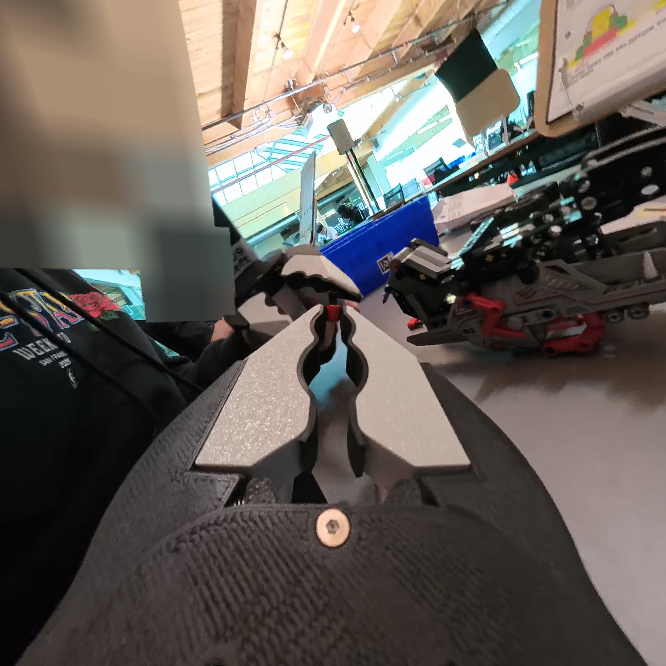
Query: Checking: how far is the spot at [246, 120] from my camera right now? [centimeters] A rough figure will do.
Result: 483 cm.
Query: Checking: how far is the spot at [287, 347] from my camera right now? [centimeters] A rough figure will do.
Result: 10 cm.
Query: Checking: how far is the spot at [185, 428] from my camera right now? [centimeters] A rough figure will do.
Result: 7 cm.
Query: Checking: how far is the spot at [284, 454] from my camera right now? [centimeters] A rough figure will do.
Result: 7 cm.
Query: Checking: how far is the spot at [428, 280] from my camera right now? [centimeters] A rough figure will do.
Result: 20 cm.
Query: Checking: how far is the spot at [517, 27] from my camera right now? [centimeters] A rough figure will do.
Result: 494 cm.
